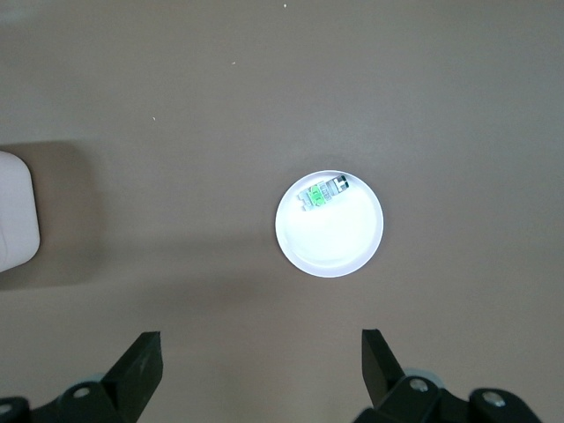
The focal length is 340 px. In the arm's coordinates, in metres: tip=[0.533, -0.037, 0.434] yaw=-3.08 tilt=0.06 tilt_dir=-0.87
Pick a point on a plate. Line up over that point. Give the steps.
Plate: pixel (330, 240)
Where the gripper would land: (284, 229)
Error right in the picture ≈ 0.081 m
Error up in the picture ≈ -0.020 m
Picture right, in the arm's axes = (cos(yaw), sin(yaw)) = (cos(-3.08), sin(-3.08)) = (-0.998, -0.062)
Picture up, in the arm's axes = (-sin(yaw), cos(yaw)) = (0.062, -0.998)
Move = error right × picture right + error up × picture up = 0.081 × (-0.998, -0.062) + (-0.020) × (0.062, -0.998) = (-0.082, 0.015) m
Goal = tip + move = (0.533, -0.037) + (-0.082, 0.015) = (0.451, -0.022) m
Distance to move = √((-0.082)² + 0.015²) = 0.083 m
Already lined up (within 0.02 m)? 0.083 ≥ 0.02, so no
